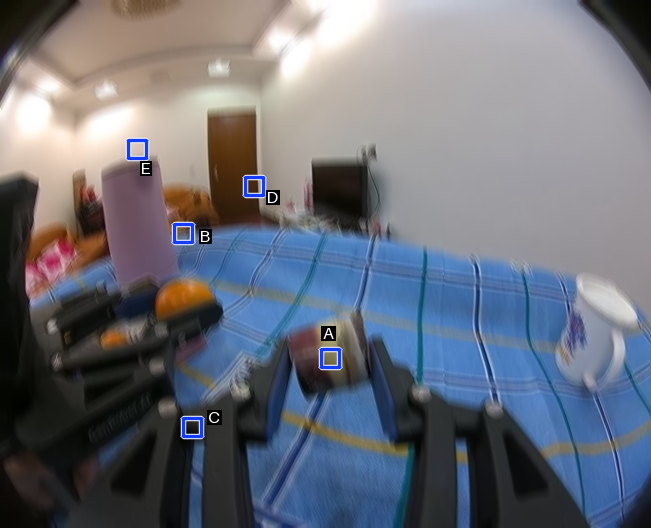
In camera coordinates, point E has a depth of 9 feet.
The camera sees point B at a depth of 7 feet.
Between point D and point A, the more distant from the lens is point D.
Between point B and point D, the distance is 8 feet.
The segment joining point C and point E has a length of 15 feet.
